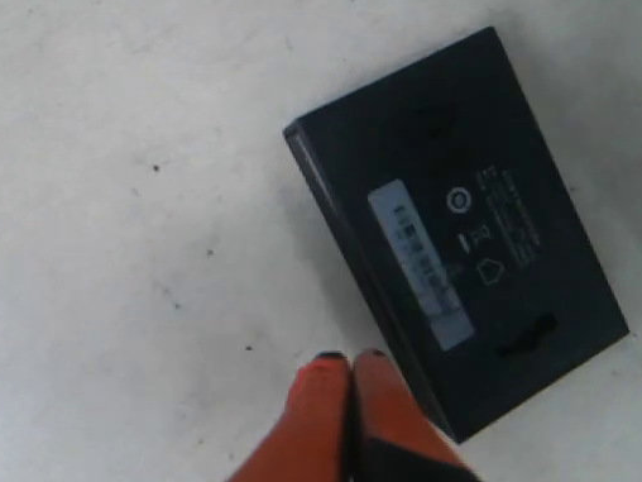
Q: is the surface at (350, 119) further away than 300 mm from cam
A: no
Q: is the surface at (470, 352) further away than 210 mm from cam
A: no
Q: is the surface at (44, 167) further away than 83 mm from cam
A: yes
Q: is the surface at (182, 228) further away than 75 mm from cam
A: yes
